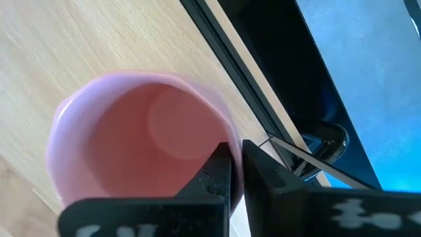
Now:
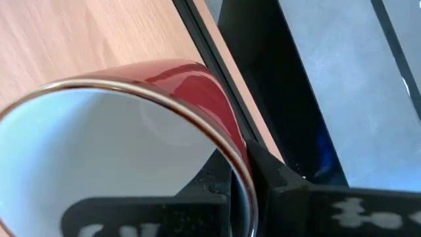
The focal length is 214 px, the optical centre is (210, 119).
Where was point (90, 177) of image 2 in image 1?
out of view
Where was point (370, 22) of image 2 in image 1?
out of view
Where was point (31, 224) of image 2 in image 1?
out of view
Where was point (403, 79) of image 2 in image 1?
[412, 16]
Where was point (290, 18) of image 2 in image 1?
out of view
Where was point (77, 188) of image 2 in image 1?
out of view
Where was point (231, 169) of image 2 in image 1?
on the gripper
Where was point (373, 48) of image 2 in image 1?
out of view
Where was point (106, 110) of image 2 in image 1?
out of view
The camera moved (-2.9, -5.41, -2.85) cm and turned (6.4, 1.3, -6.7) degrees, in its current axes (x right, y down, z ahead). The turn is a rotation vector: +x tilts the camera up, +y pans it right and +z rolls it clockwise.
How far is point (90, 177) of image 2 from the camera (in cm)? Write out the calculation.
Same point in image 1: out of view, so can't triangulate
Depth by eye ≈ 11.7 cm
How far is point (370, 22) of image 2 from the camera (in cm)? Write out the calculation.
Same point in image 1: out of view, so can't triangulate
Depth by eye ≈ 116.7 cm
